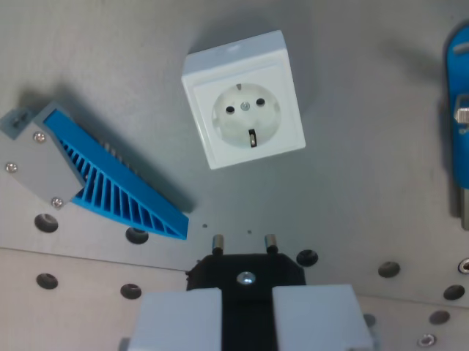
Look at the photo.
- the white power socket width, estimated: 5.9 cm
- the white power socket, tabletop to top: 5.1 cm
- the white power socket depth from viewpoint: 26.6 cm
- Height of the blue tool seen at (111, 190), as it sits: 3.5 cm
